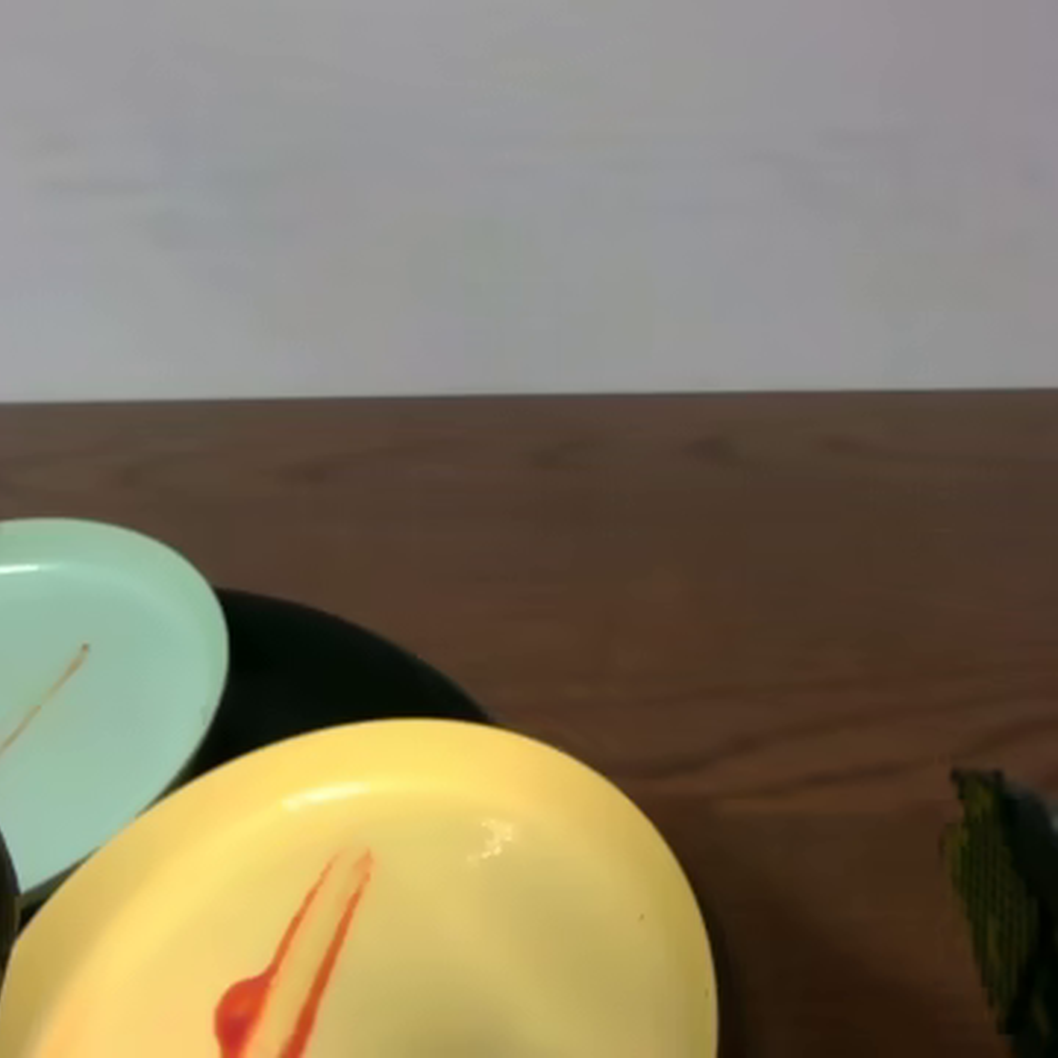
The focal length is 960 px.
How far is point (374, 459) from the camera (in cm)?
54.3
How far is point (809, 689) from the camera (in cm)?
36.2
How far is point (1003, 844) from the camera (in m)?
0.087
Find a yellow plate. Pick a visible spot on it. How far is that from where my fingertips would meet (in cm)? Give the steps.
Where the fingertips would meet: at (453, 875), depth: about 9.5 cm
Yellow plate: at (401, 894), depth: about 26.9 cm
Ahead = object depth - fingertip depth = 26.9 - 9.5 = 17.4 cm
Right of the fingertips: about -1.5 cm
Down from the fingertips: about 7.0 cm
Total distance = sqrt(ahead^2 + right^2 + down^2) = sqrt(17.4^2 + (-1.5)^2 + 7.0^2) = 18.8 cm
